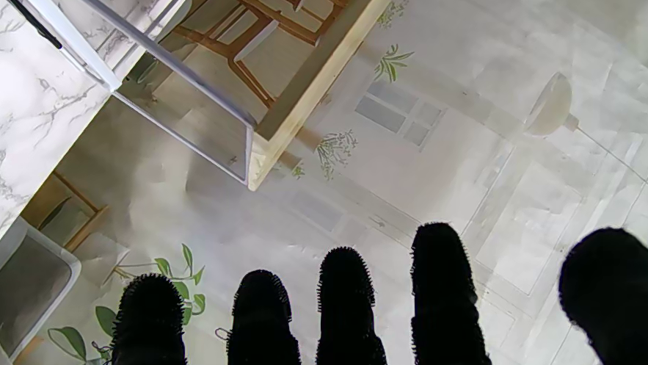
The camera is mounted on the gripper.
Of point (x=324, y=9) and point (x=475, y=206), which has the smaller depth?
point (x=475, y=206)
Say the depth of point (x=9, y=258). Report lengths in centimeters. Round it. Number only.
66
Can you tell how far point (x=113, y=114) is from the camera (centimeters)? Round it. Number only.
73
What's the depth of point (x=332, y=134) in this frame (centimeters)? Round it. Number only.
76
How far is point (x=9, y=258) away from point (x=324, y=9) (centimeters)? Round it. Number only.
70
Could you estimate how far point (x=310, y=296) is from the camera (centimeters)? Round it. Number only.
69
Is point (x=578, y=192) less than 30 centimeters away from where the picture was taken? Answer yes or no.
No.
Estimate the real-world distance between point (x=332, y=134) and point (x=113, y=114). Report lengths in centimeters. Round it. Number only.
38
